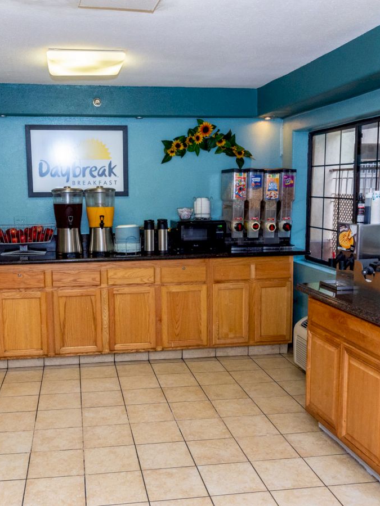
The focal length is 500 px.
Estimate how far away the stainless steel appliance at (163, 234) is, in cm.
429.3
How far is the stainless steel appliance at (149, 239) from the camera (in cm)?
429.7
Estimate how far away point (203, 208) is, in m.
4.598
